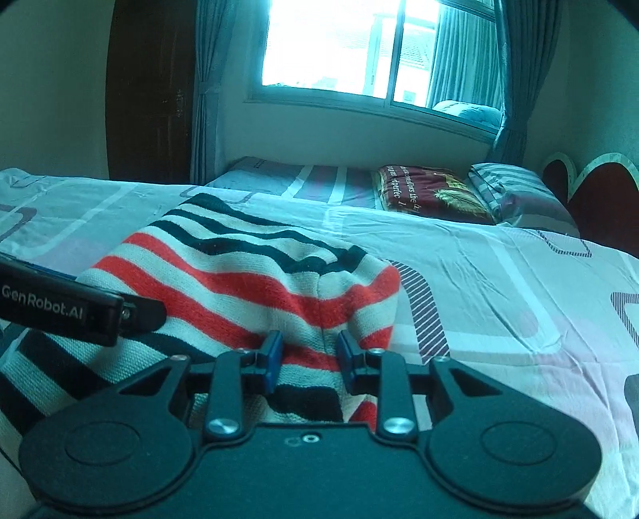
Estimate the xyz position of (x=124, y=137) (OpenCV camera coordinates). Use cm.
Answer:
(-144.1, -102.1, 174.1)

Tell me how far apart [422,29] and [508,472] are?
3442mm

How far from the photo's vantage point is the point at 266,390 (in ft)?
0.323

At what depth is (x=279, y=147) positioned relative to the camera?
1718 mm

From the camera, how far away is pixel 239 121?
1642 mm

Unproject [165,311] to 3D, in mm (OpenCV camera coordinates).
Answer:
(-88, 23, 160)

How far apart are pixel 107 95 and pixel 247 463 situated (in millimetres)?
2591

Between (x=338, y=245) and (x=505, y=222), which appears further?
(x=505, y=222)

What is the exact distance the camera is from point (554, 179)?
4.401 ft

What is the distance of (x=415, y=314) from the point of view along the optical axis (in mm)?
236

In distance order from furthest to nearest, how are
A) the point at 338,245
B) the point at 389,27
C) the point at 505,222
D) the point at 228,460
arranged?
the point at 389,27, the point at 505,222, the point at 338,245, the point at 228,460

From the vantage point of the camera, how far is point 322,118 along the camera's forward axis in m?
1.609

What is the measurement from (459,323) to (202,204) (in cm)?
27.5

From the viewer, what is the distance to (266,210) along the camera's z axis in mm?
379

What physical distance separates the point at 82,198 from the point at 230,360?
0.482 metres

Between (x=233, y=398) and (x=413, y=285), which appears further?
(x=413, y=285)

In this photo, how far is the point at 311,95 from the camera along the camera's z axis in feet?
5.163

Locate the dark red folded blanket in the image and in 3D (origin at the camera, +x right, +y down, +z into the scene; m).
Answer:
(427,192), at (0.472, -0.336, 1.150)
